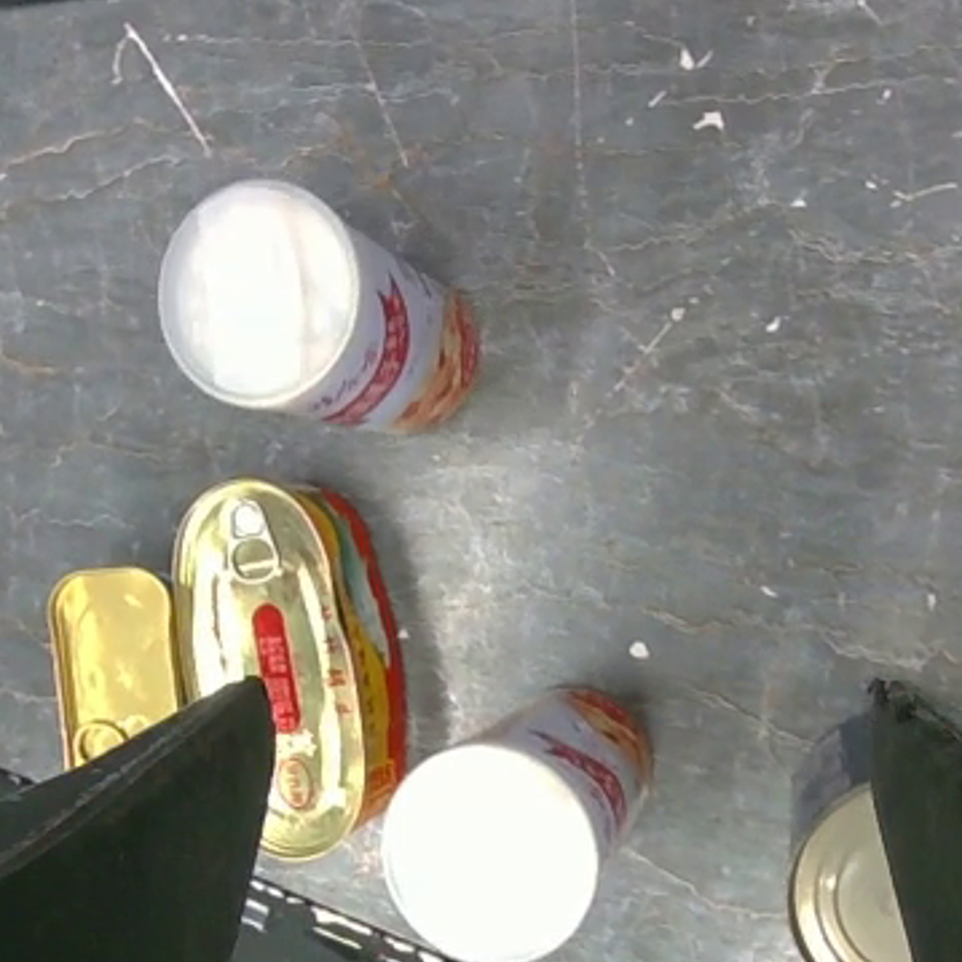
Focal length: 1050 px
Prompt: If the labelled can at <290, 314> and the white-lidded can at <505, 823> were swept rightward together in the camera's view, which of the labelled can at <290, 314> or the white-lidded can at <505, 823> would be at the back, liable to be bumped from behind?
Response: The labelled can

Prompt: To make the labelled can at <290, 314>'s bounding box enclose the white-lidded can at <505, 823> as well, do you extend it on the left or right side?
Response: Right

